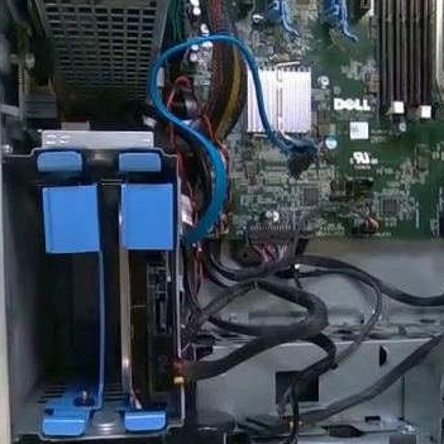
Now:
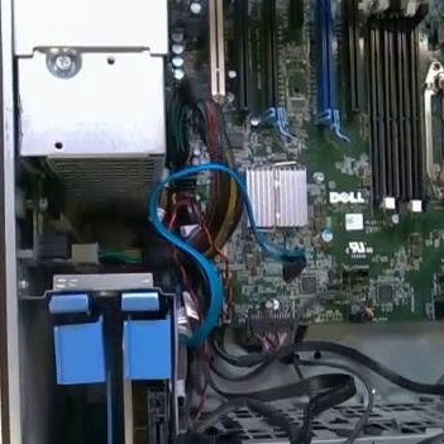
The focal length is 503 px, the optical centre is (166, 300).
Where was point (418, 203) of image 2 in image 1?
[427, 108]
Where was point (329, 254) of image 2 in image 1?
[332, 164]
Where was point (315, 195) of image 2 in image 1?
[319, 100]
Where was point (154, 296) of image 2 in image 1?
[156, 156]
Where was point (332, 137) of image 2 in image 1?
[338, 37]
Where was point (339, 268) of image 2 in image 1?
[342, 179]
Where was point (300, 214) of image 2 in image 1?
[303, 119]
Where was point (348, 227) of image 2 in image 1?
[353, 135]
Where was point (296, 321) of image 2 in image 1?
[297, 234]
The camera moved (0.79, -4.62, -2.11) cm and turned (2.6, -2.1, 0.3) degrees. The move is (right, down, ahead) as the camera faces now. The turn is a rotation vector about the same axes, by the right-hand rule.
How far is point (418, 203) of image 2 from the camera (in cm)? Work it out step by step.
In image 1: (427, 108)
Lens distortion: small
With the camera's turn undone = (427, 108) rotated by (-2.6, 2.1, -0.3) degrees = (445, 129)
Shift in y = 129 − 203 = -74 px
Pixels from centre = 129 − 300 = -171 px
Depth = (focal length × move down − pixels from centre × move ahead) / shift = (503 × (-4.62) − (-171) × (-2.11)) / (-74) = (-2323.86 − 360.81) / (-74) = -2684.67 / (-74) = 36.3 cm
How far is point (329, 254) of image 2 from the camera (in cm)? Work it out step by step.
In image 1: (332, 164)
Lens distortion: small
With the camera's turn undone = (332, 164) rotated by (-2.6, 2.1, -0.3) degrees = (350, 186)
Shift in y = 186 − 254 = -68 px
Pixels from centre = 186 − 300 = -114 px
Depth = (focal length × move down − pixels from centre × move ahead) / shift = (503 × (-4.62) − (-114) × (-2.11)) / (-68) = (-2323.86 − 240.54) / (-68) = -2564.4 / (-68) = 37.7 cm
